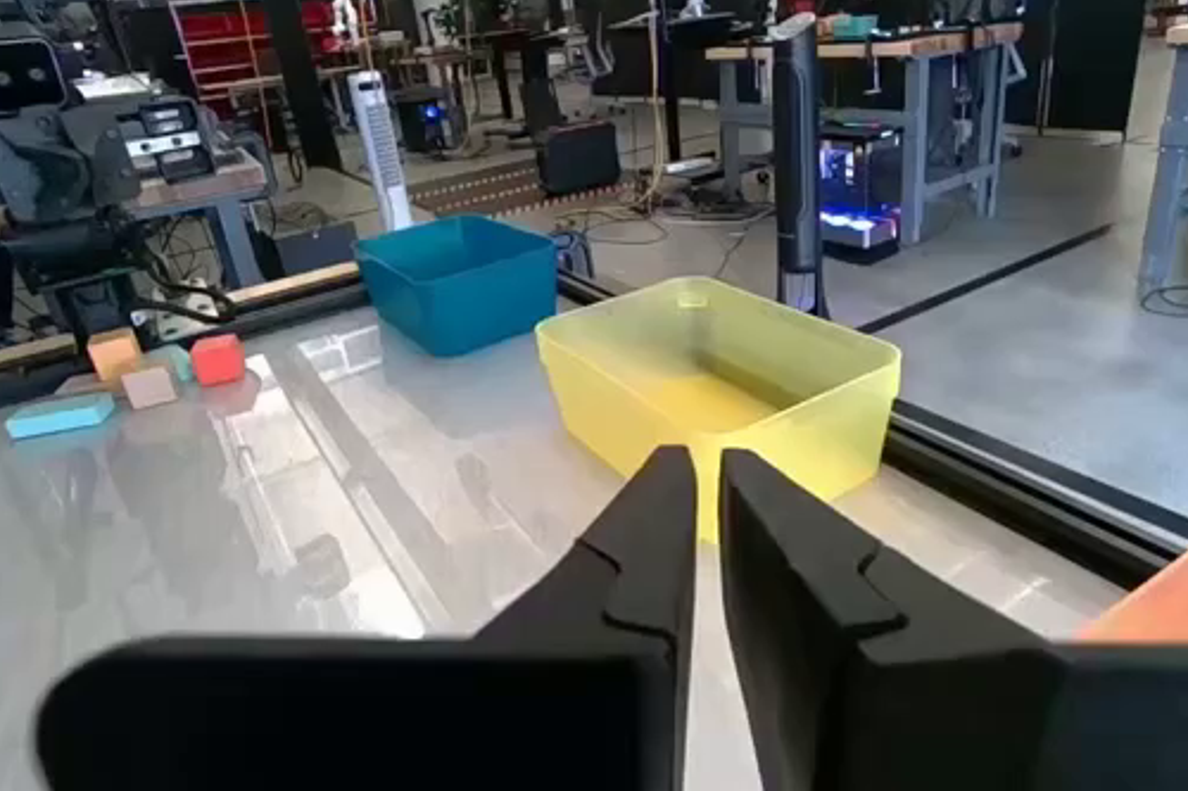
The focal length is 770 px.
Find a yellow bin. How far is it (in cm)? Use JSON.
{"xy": [697, 366], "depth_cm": 52.7}
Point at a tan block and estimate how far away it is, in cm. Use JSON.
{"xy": [146, 383], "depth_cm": 58.8}
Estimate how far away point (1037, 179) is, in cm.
423.1
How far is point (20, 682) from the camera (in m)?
0.331
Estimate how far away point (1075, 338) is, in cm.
243.9
